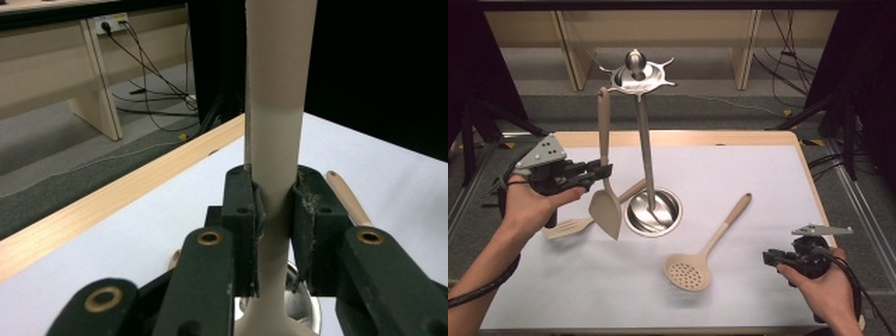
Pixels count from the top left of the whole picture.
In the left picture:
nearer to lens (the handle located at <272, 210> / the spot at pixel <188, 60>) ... the handle located at <272, 210>
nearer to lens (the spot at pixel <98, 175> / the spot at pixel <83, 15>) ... the spot at pixel <83, 15>
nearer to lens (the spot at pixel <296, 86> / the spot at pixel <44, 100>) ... the spot at pixel <296, 86>
